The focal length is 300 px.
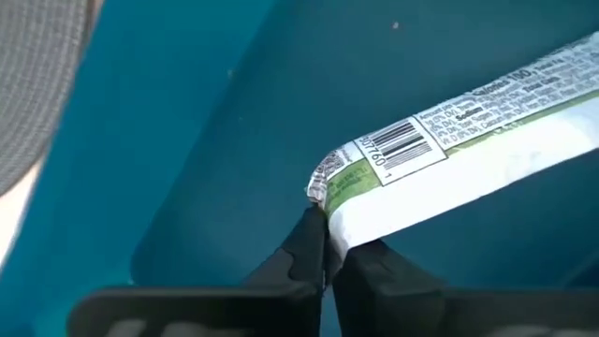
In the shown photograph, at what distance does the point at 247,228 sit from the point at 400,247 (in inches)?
2.99

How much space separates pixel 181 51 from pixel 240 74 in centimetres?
3.6

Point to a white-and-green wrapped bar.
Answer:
(468, 154)

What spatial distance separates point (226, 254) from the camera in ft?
0.534

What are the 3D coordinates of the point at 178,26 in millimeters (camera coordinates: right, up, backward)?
(-40, 46, -97)

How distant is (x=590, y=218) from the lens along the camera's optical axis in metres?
0.115

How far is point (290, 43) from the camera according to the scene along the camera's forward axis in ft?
0.425

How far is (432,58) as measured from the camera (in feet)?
0.388

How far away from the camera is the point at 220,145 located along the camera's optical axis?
0.149 meters

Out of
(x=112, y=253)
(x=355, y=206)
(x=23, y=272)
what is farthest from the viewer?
(x=112, y=253)

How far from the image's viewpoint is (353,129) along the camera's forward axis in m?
0.132

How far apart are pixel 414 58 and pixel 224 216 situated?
117mm

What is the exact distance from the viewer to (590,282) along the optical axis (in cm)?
12.3

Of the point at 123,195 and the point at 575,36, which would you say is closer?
the point at 575,36

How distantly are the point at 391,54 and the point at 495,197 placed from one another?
7.4 centimetres

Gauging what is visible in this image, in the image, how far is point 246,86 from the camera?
0.139 metres

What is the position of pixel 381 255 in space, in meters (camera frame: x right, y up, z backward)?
(0.018, -0.020, -0.067)

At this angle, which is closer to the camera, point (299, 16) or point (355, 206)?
point (355, 206)
